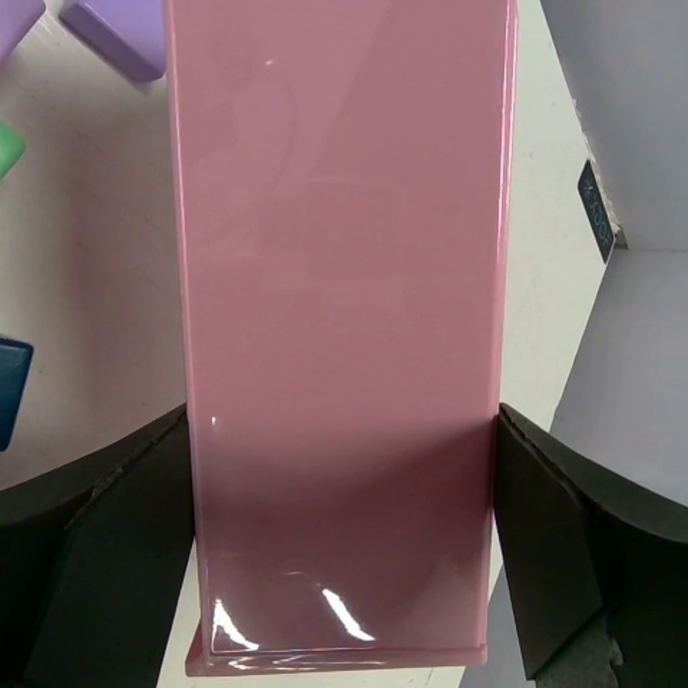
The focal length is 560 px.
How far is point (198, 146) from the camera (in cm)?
11.2
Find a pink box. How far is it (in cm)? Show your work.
Location: (341, 125)
Edge pixels: (187, 337), (500, 337)
Size in pixels = 500 − 187 = 313 px
Real size ≈ 6.8 cm
Distance = focal length × real size ÷ size in pixels = 560 × 6.8 ÷ 313 = 12.2 cm
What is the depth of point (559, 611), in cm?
9.2
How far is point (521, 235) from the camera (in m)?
0.41
